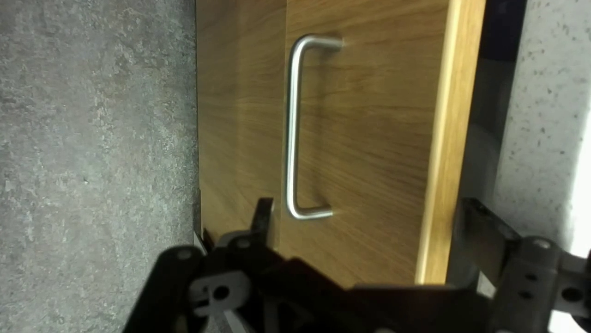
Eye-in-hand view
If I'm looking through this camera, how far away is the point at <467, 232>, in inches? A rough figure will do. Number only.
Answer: 6
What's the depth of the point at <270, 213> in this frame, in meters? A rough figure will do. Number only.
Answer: 0.14
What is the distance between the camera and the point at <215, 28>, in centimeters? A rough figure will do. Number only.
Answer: 62
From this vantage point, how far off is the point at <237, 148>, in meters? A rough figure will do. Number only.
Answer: 0.54
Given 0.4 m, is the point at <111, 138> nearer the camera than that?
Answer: No
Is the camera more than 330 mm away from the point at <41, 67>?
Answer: Yes
